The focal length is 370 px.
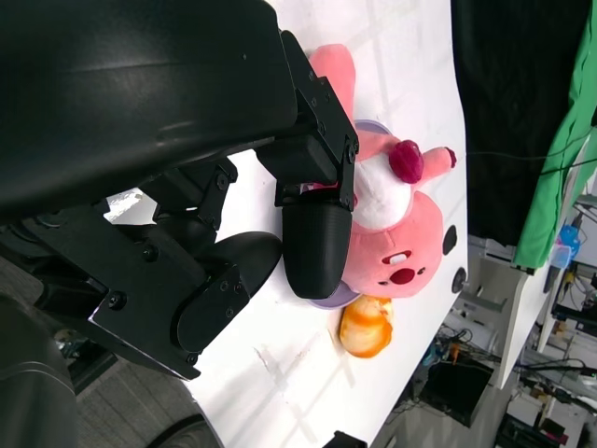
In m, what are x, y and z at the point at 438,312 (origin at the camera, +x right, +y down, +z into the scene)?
(0.275, 0.179, 0.750)

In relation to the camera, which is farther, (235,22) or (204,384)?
(204,384)

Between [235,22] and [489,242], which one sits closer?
[235,22]

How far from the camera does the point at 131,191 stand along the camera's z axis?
233 millimetres

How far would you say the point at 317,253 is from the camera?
5.18 inches

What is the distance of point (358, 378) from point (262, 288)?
0.29 meters

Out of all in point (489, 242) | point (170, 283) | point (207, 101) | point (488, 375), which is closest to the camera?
point (207, 101)

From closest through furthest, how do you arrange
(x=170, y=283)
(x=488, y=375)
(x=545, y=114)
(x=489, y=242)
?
(x=170, y=283), (x=545, y=114), (x=489, y=242), (x=488, y=375)

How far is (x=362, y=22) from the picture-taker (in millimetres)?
354

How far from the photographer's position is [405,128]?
0.47m

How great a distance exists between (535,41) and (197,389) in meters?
0.83

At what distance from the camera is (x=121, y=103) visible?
2.31 inches

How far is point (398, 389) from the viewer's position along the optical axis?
69.4 centimetres

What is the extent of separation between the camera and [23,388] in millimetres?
349

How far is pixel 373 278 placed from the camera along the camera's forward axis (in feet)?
1.12

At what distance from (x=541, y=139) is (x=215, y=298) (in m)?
0.90

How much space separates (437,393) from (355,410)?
2.34m

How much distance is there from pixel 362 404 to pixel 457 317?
2.31 m

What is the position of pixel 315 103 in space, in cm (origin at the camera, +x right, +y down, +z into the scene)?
(0.4, -3.9, 12.0)

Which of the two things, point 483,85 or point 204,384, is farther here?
point 483,85

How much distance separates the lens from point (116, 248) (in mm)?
79

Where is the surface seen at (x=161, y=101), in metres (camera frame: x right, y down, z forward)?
(-0.024, -0.021, 0.064)
